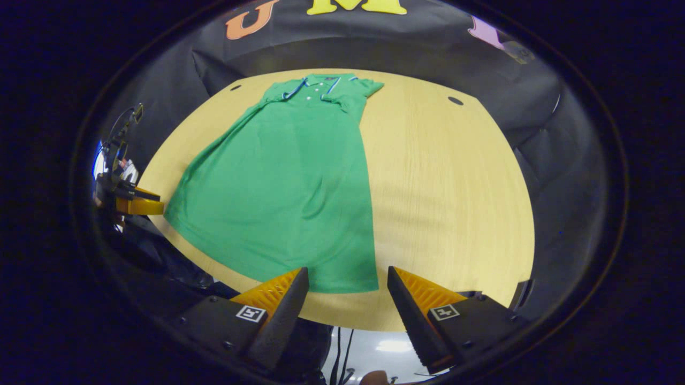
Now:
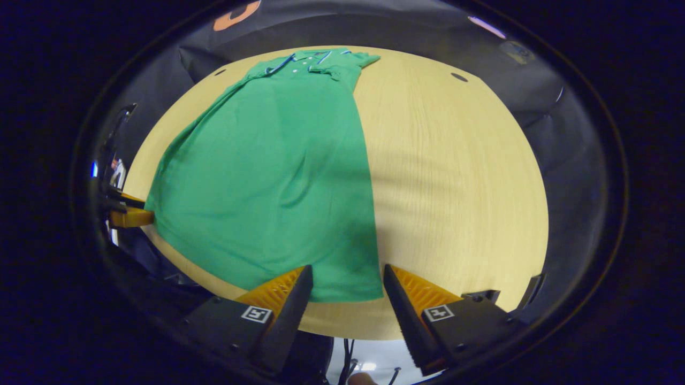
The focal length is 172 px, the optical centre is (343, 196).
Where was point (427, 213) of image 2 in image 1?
[414, 225]
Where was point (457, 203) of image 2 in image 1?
[441, 218]
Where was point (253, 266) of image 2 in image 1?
[275, 264]
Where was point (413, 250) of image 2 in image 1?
[402, 253]
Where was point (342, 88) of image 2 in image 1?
[350, 120]
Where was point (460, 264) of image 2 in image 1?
[443, 267]
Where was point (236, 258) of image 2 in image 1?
[260, 258]
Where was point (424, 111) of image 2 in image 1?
[418, 140]
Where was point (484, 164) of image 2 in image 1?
[468, 184]
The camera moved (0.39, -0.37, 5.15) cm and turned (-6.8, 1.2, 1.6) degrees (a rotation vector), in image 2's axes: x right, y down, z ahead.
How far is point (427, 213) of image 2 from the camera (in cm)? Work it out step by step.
Same point in image 1: (414, 225)
Lens distortion: too large to triangulate
Depth ≈ 15.2 cm
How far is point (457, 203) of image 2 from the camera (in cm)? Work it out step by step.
Same point in image 1: (441, 218)
Lens distortion: too large to triangulate
Depth ≈ 15.4 cm
